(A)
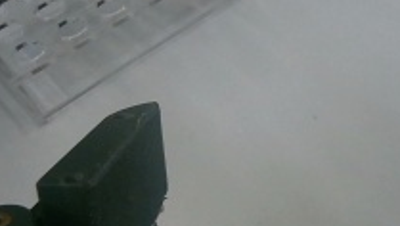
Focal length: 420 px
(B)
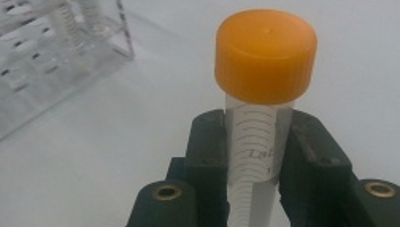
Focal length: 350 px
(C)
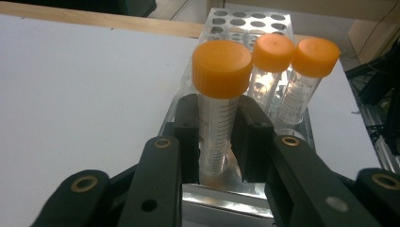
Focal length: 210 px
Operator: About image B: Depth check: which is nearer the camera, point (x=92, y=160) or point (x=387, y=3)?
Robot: Point (x=92, y=160)
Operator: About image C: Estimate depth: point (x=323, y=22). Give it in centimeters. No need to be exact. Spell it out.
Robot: One hundred ninety-one centimetres
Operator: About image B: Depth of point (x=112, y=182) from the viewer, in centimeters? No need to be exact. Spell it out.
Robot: Twenty-two centimetres
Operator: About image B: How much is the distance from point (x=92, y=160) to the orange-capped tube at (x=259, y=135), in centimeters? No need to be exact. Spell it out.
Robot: Eighteen centimetres
